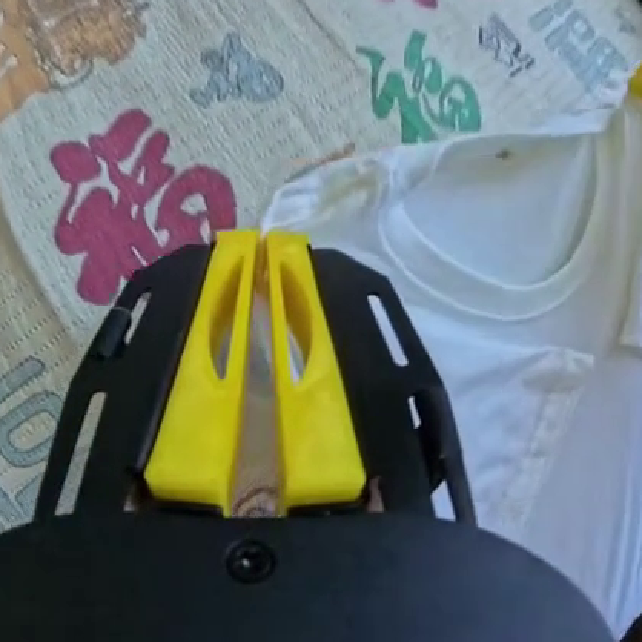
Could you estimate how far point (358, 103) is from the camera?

34.2 centimetres

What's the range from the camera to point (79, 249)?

27.7 centimetres

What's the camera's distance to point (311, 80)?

33.2 centimetres

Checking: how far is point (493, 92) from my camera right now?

38.4 centimetres

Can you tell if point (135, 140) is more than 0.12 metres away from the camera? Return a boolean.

true

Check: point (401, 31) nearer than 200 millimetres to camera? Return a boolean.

false

